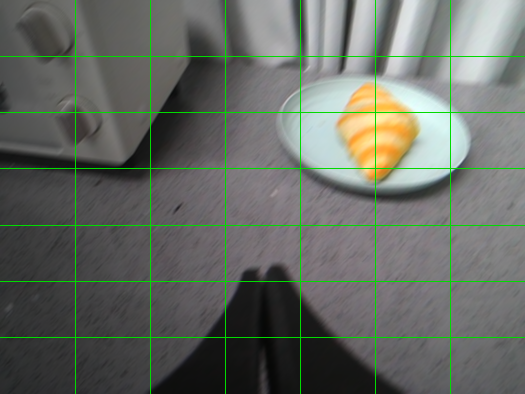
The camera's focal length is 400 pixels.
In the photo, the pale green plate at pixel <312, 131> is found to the right of the gripper.
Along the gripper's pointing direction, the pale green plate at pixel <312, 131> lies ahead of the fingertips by 0.364 m.
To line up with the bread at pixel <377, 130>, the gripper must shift right.
